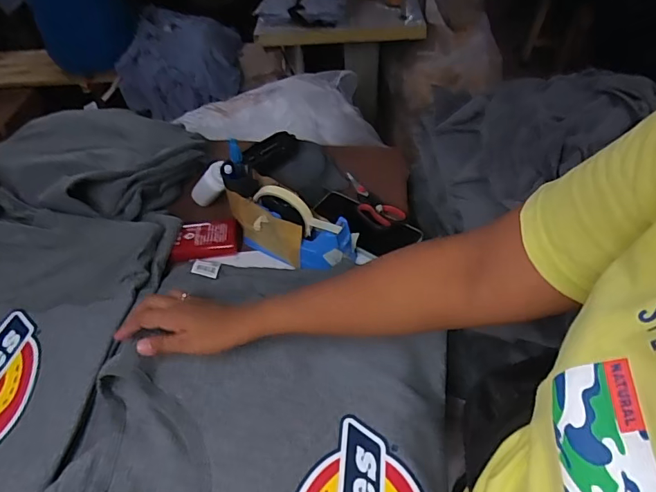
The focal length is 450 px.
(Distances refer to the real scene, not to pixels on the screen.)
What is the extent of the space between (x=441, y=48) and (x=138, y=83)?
118.8 centimetres

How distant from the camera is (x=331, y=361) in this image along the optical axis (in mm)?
489

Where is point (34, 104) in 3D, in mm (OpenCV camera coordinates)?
(-1156, -557, 1752)

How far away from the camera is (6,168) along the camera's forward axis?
720 millimetres

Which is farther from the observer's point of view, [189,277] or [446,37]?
[446,37]

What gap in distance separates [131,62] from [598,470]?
6.402 feet

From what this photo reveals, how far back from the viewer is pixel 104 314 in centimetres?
54.0

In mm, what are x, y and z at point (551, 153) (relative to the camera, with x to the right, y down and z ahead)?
(322, -134, 642)

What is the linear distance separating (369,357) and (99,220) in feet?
1.36

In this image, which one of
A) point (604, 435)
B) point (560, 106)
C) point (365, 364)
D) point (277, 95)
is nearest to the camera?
point (604, 435)

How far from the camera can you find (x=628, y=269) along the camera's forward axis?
0.23 metres

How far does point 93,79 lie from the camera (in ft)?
6.18

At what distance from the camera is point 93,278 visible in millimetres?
586

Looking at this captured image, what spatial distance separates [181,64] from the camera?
1.78 metres

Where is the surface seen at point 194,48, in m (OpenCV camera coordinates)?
(-0.540, -0.799, 1.795)

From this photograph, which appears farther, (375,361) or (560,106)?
(560,106)

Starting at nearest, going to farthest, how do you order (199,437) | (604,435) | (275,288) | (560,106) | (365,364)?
(604,435) < (199,437) < (365,364) < (275,288) < (560,106)

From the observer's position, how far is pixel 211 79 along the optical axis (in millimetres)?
1776

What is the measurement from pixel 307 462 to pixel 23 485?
0.26m

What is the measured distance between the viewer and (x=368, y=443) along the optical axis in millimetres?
443

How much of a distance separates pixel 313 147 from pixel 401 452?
48.0 centimetres

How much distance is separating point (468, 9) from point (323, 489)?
143.8 centimetres

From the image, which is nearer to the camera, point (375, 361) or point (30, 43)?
point (375, 361)
